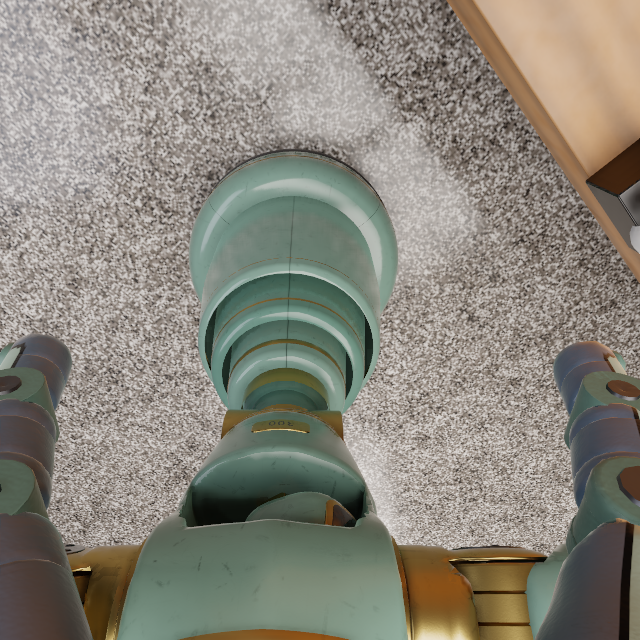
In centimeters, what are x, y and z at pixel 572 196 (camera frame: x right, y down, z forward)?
(61.2, -30.0, 120.3)

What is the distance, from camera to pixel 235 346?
2.436ft

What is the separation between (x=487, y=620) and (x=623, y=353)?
1338mm

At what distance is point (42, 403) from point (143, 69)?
3.828 ft

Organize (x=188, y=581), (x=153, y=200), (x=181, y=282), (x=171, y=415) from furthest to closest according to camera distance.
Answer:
1. (x=171, y=415)
2. (x=181, y=282)
3. (x=153, y=200)
4. (x=188, y=581)

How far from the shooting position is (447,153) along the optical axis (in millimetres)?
1148

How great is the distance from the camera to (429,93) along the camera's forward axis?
1087mm

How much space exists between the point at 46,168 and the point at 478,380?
1.254m

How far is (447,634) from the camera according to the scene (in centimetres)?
31.6

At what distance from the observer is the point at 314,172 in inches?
39.45

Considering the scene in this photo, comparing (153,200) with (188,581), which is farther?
(153,200)

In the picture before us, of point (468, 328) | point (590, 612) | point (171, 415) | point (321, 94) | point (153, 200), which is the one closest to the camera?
point (590, 612)

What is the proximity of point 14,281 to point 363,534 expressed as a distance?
125.4cm

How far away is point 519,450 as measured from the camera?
1.590 metres

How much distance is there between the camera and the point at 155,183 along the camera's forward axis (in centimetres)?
116.4

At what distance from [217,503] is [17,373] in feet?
1.442

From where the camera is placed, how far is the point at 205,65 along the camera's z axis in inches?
41.36

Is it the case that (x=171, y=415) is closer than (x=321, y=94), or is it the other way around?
(x=321, y=94)

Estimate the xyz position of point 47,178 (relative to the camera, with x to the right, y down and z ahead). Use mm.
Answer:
(-633, -329, 1153)

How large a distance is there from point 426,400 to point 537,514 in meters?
0.670

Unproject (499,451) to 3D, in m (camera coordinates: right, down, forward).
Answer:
(0.575, 0.421, 1.590)

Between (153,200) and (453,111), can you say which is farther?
(153,200)

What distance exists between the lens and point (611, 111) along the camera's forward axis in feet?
1.251
